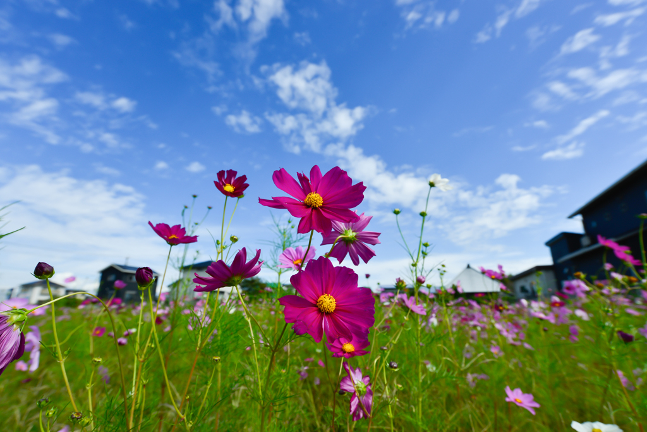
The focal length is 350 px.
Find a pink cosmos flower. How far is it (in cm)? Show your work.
Location: (318, 197)
Edge pixels: (258, 198), (361, 200)
Apparent size = sqrt((361 - 258)^2 + (200 - 198)^2) = 103 px
Actual size: about 8.5 cm
Distance = focal length * actual size / apparent size = 350 * 8.5 / 103 = 28.9 cm
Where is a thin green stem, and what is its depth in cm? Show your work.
Location: (58, 348)
Edge pixels: (45, 279), (75, 410)
Apparent size = sqrt((75 - 45)^2 + (410 - 279)^2) = 134 px
Actual size: about 11.3 cm
Distance = focal length * actual size / apparent size = 350 * 11.3 / 134 = 29.5 cm
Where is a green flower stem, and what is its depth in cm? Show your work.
Location: (160, 351)
Edge pixels: (169, 252), (181, 417)
Apparent size = sqrt((181 - 169)^2 + (417 - 252)^2) = 165 px
Actual size: about 14.7 cm
Distance = focal length * actual size / apparent size = 350 * 14.7 / 165 = 31.2 cm
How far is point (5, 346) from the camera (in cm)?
26.0
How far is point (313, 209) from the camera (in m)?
0.28
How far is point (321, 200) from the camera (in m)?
0.28
